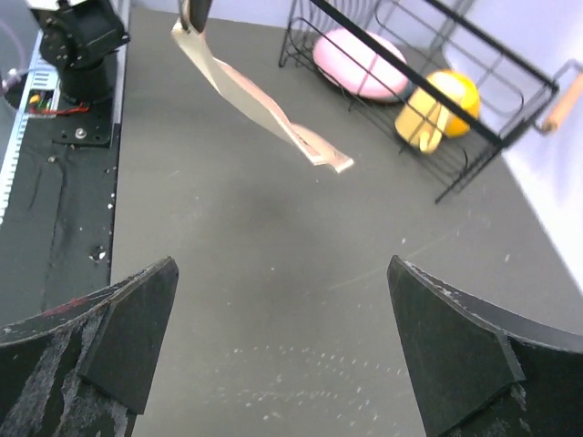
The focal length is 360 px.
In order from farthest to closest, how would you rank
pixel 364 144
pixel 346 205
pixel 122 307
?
pixel 364 144 → pixel 346 205 → pixel 122 307

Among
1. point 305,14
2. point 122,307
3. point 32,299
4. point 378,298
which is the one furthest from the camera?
point 305,14

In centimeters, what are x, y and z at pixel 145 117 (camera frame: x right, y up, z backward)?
(-22.1, 15.7, -53.7)

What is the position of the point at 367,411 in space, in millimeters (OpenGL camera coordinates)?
(86, -214, -398)

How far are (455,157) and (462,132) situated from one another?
2.02 inches

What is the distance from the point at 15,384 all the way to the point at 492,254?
0.630 metres

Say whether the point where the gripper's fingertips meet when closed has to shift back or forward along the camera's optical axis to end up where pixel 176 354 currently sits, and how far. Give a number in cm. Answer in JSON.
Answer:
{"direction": "forward", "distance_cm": 23.1}

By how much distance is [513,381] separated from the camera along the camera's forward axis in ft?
0.226

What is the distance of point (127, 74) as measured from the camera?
574mm

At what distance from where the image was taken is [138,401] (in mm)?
112

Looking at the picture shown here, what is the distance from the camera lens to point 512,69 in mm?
718

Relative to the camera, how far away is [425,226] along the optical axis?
0.564 m

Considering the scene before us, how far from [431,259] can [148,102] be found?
49.7 centimetres

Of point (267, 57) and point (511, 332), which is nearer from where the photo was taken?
point (511, 332)

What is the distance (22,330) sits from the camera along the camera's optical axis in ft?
0.254

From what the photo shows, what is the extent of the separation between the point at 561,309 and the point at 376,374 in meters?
0.344

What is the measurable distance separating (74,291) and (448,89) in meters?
0.592

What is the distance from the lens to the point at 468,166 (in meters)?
0.663

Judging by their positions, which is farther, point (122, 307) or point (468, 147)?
point (468, 147)

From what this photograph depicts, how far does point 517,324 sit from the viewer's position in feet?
0.283

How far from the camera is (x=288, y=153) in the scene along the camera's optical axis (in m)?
0.570

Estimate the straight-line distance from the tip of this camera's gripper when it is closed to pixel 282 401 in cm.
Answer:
29.1

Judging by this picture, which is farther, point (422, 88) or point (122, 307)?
point (422, 88)

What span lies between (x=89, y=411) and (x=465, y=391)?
9.1 centimetres

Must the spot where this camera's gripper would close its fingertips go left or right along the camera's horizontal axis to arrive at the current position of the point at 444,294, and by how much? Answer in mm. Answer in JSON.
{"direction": "right", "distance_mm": 49}

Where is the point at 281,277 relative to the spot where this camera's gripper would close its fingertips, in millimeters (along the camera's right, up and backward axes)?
(-10, -51, -308)

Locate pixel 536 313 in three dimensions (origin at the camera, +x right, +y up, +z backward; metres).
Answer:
(0.368, -0.139, -0.531)
